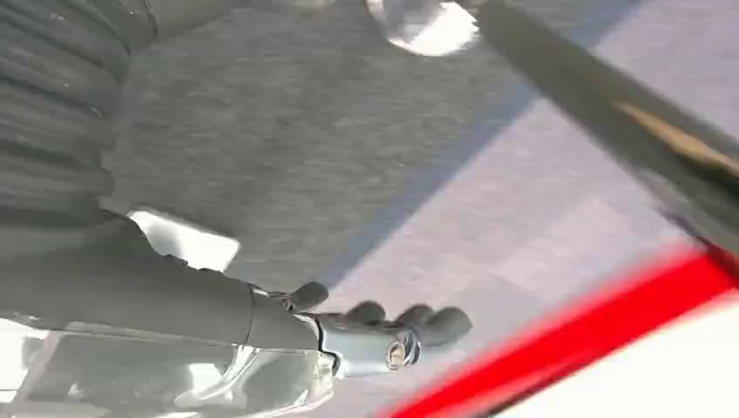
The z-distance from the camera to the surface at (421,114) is 0.99 metres.
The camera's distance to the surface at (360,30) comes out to 0.85 metres.
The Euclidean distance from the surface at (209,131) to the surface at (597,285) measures 1.51 metres.
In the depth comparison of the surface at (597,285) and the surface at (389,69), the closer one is the surface at (389,69).
